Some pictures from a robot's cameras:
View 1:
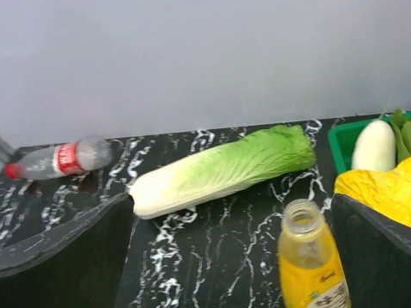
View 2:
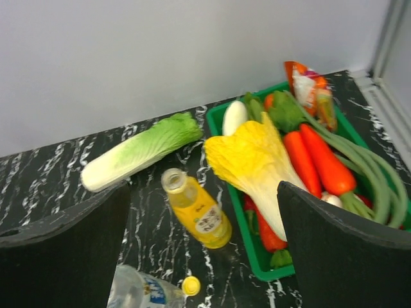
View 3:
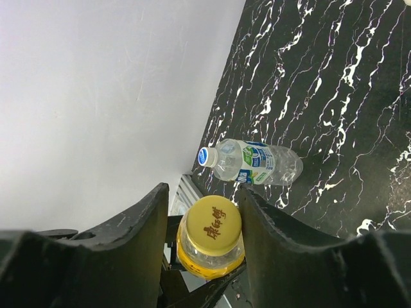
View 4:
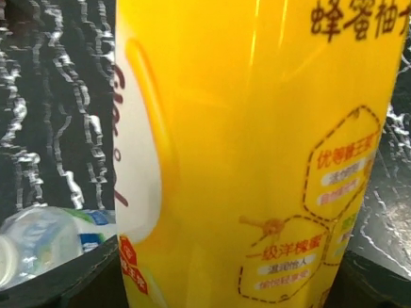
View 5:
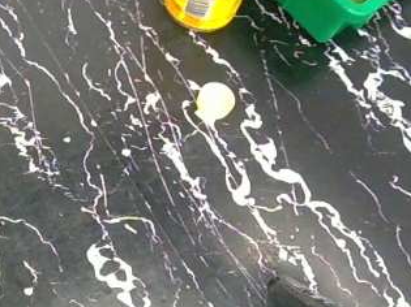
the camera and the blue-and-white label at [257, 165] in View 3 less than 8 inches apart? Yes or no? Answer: No
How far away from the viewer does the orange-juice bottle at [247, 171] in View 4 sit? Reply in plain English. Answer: The distance between the lens and the orange-juice bottle at [247, 171] in View 4 is 2.6 inches.
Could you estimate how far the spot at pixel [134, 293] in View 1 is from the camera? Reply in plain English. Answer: In camera coordinates, the spot at pixel [134, 293] in View 1 has a depth of 19.6 inches.
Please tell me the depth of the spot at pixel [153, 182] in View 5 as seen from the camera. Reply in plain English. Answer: Along the camera's viewing axis, the spot at pixel [153, 182] in View 5 is 16.2 inches out.
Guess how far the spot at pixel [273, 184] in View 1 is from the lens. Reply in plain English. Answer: Along the camera's viewing axis, the spot at pixel [273, 184] in View 1 is 21.4 inches out.
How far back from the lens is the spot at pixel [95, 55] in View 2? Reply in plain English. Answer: The camera is separated from the spot at pixel [95, 55] in View 2 by 21.6 inches.
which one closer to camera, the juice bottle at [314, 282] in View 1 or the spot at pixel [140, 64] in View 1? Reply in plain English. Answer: The juice bottle at [314, 282] in View 1 and the spot at pixel [140, 64] in View 1 differ in depth, and the closer of them is the juice bottle at [314, 282] in View 1.
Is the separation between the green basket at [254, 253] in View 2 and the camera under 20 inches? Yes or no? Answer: Yes
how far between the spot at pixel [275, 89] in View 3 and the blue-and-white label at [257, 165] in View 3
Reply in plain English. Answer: Between the spot at pixel [275, 89] in View 3 and the blue-and-white label at [257, 165] in View 3, the distance is 9.1 inches.
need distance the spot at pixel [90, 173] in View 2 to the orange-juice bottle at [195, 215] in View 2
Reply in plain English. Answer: The Euclidean distance from the spot at pixel [90, 173] in View 2 to the orange-juice bottle at [195, 215] in View 2 measures 13.5 inches.
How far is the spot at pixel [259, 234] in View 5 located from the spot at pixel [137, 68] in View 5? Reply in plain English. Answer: The estimated distance from the spot at pixel [137, 68] in View 5 to the spot at pixel [259, 234] in View 5 is 7.0 inches.
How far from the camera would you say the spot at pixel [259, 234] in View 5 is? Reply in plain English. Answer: From where the picture was taken, the spot at pixel [259, 234] in View 5 is about 16.6 inches away.
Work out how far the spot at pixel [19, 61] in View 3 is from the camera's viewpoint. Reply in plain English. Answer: The distance between the lens and the spot at pixel [19, 61] in View 3 is 22.6 inches.
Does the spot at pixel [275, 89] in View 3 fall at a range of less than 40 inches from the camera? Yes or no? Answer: Yes
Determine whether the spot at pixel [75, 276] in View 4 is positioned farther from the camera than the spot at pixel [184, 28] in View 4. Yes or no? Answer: Yes
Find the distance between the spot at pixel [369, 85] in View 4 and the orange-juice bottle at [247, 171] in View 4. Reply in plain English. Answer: The 3D distance between the spot at pixel [369, 85] in View 4 and the orange-juice bottle at [247, 171] in View 4 comes to 1.1 inches.
